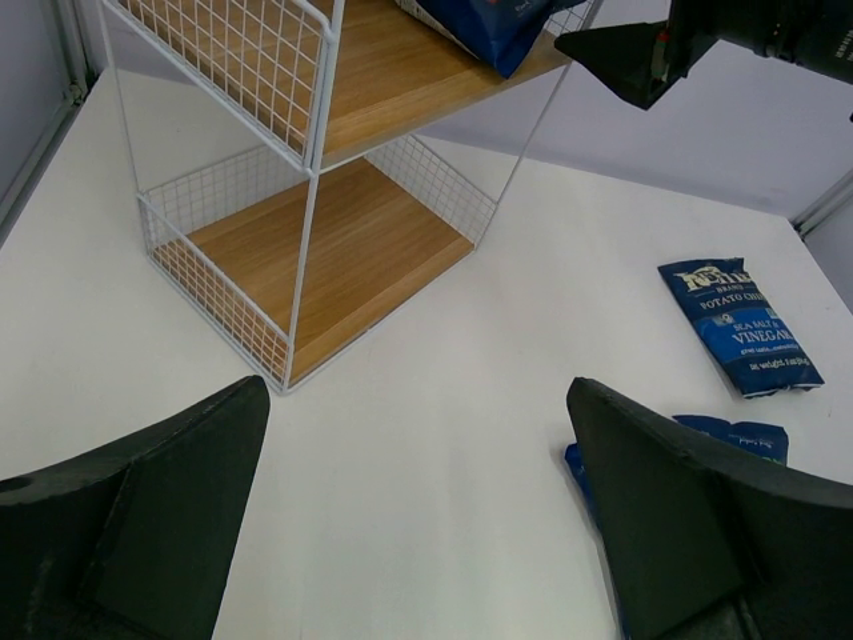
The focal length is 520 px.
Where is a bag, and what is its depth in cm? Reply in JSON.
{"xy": [756, 350], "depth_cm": 63.5}
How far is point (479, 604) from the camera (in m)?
0.40
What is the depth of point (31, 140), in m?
0.54
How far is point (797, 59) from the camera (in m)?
0.29
